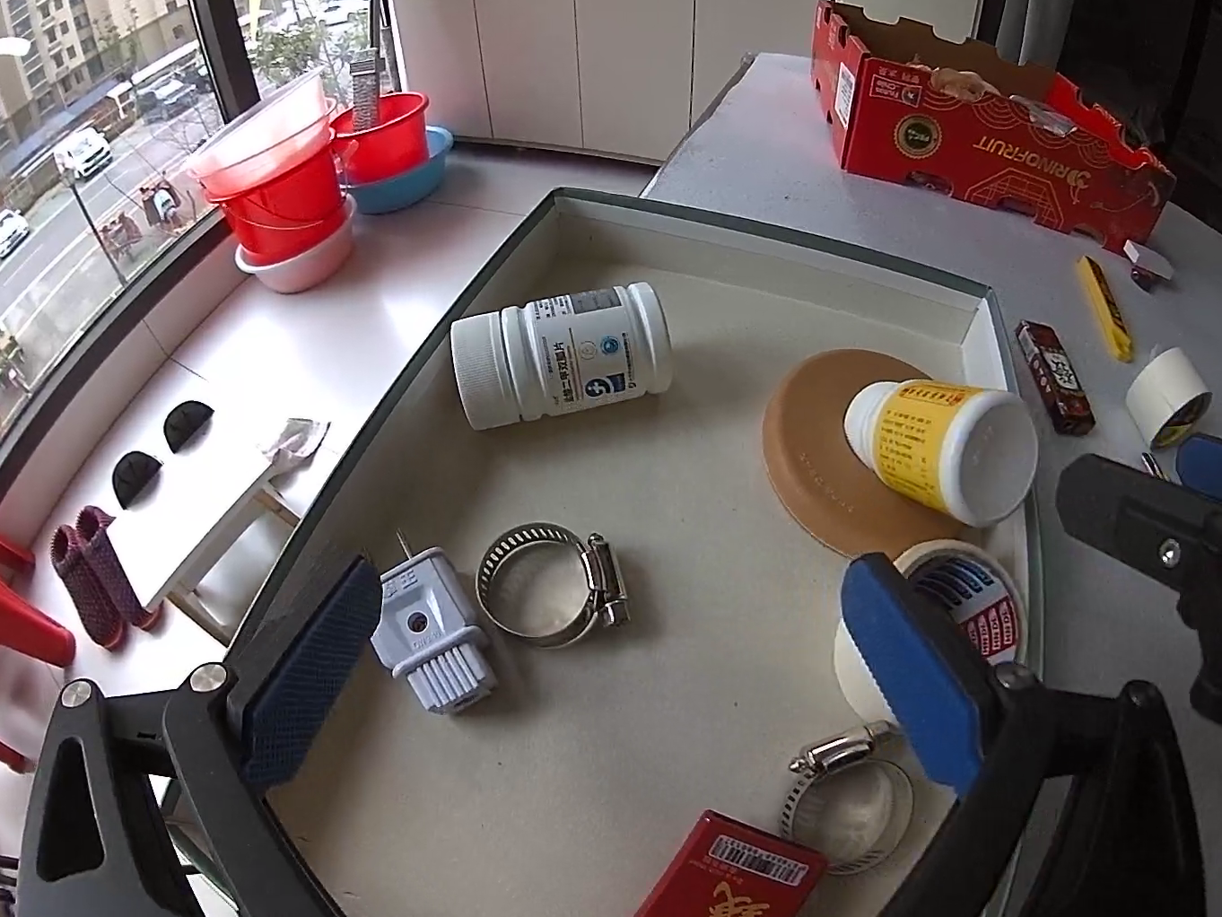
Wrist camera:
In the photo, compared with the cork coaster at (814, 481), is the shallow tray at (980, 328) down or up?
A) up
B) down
A
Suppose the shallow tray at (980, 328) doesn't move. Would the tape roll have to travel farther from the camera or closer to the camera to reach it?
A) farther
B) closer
A
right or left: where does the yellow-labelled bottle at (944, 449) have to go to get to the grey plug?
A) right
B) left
B
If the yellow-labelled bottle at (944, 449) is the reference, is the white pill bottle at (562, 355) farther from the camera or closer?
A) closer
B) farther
B
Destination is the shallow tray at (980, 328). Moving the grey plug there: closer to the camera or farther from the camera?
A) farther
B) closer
A
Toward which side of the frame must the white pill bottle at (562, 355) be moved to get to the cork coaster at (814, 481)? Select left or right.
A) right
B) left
A
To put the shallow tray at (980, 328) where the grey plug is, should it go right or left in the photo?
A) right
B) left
B
